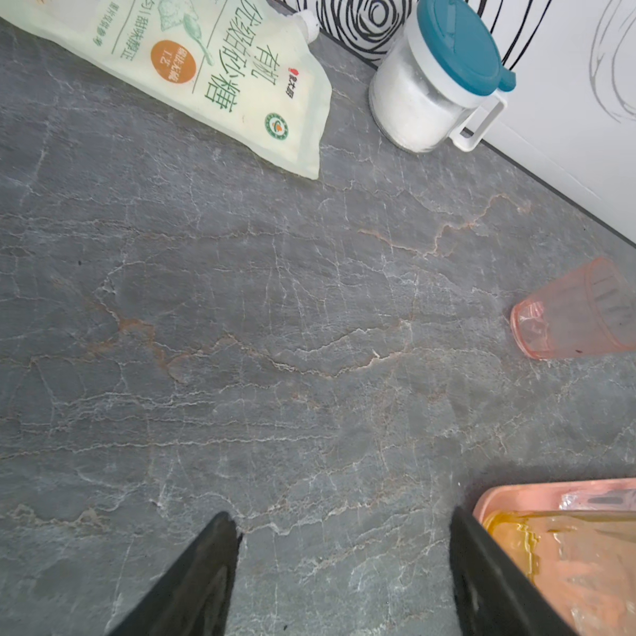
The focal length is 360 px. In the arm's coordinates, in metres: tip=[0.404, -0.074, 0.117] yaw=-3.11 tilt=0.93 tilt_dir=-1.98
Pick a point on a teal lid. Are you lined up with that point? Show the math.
Teal lid: pixel (456, 34)
Going straight down, the gripper lands at: (235, 496)
Gap right in the image ≈ 0.114 m
Gap up in the image ≈ 0.298 m
Image right, in the arm's axes = (cos(yaw), sin(yaw)) = (cos(-3.11), sin(-3.11)) = (-1.000, -0.032)
Image up, in the arm's axes = (-sin(yaw), cos(yaw)) = (0.032, -1.000)
Move = gap right * image right + gap up * image up = 0.114 * (-1.000, -0.032) + 0.298 * (0.032, -1.000) = (-0.104, -0.302) m
Goal = tip + move = (0.404, -0.074) + (-0.104, -0.302) = (0.300, -0.376) m
Length of the move = sqrt((-0.104)^2 + (-0.302)^2) = 0.319 m
Lined up (within 0.02 m)? 0.319 >= 0.02, so no
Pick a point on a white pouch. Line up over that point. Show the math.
White pouch: pixel (222, 58)
Going straight down, the gripper lands at: (235, 496)
Gap right in the image ≈ -0.037 m
Gap up in the image ≈ 0.252 m
Image right, in the arm's axes = (cos(yaw), sin(yaw)) = (cos(-3.11), sin(-3.11)) = (-1.000, -0.032)
Image up, in the arm's axes = (-sin(yaw), cos(yaw)) = (0.032, -1.000)
Move = gap right * image right + gap up * image up = -0.037 * (-1.000, -0.032) + 0.252 * (0.032, -1.000) = (0.045, -0.251) m
Goal = tip + move = (0.404, -0.074) + (0.045, -0.251) = (0.449, -0.325) m
Length of the move = sqrt(0.045^2 + (-0.251)^2) = 0.255 m
Lined up before the move (within 0.02 m)? 0.255 >= 0.02, so no
